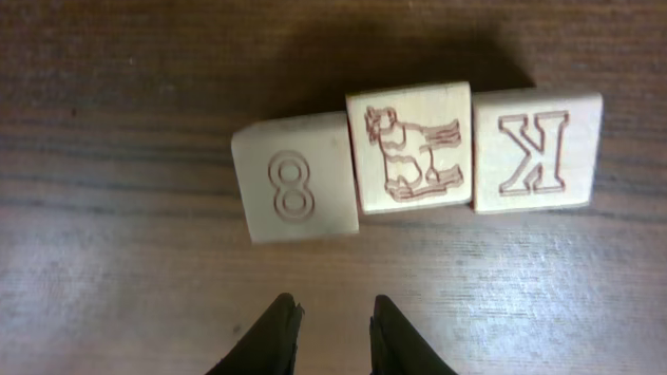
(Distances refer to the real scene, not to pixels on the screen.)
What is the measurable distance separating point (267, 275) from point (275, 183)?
2.26 inches

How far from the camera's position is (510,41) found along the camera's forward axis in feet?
0.35

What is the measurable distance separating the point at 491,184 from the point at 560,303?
8.1 cm

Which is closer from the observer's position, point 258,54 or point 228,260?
point 258,54

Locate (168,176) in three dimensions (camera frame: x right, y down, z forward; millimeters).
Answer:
(-60, -4, 123)

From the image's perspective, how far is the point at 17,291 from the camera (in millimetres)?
139

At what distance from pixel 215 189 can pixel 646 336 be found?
178 mm

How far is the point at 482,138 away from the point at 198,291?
11.8 cm

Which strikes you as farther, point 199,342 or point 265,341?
point 199,342

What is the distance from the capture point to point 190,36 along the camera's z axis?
0.356 ft

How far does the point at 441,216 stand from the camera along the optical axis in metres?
0.12

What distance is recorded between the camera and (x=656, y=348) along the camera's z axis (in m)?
0.14

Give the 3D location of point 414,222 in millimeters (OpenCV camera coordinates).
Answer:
(29, 13, 125)

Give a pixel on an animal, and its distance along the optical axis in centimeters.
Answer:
(412, 147), 8.6 centimeters

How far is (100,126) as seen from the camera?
0.387ft

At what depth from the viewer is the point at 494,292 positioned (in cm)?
13.3

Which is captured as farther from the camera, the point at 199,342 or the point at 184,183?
the point at 199,342

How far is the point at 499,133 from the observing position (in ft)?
0.28
